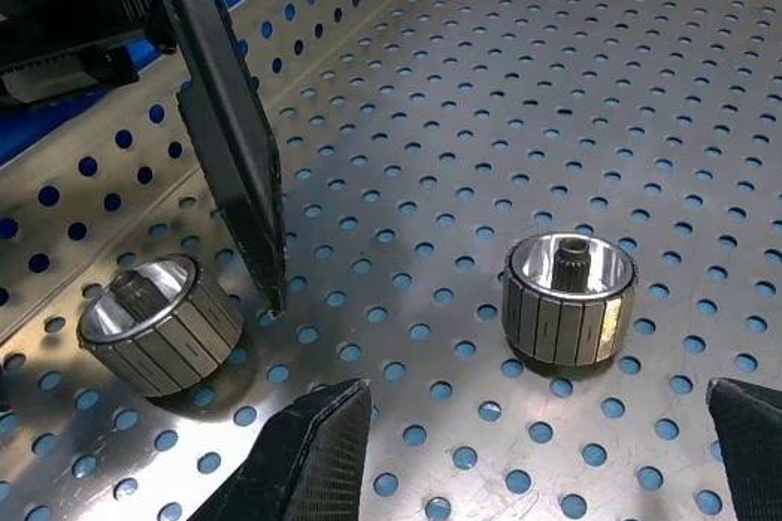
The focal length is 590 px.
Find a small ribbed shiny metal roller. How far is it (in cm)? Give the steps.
Pixel: (164, 326)
Edge pixels: (118, 375), (208, 275)
Size in the image = √((208 - 118)² + (375 - 275)²) = 135 px
True size ≈ 3.5 cm
Depth = focal length · true size / size in the image = 590 · 3.5 / 135 = 15.3 cm
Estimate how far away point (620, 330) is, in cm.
16.3
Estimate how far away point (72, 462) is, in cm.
15.8
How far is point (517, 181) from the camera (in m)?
0.221
